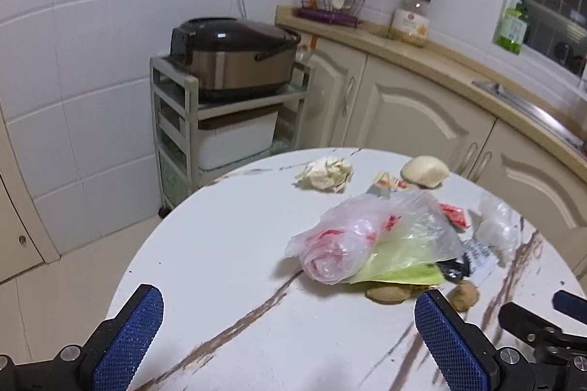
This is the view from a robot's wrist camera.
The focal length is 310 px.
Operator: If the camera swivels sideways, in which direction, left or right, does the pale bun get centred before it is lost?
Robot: Right.
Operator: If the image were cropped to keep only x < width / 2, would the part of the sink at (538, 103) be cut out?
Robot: Yes.
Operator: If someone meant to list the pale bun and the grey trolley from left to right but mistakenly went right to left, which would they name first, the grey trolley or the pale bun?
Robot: The pale bun.
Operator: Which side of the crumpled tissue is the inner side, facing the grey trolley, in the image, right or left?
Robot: Left.
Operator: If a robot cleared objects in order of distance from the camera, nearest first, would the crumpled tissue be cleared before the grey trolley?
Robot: Yes.
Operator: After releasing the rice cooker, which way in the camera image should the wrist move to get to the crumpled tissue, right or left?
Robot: Right.
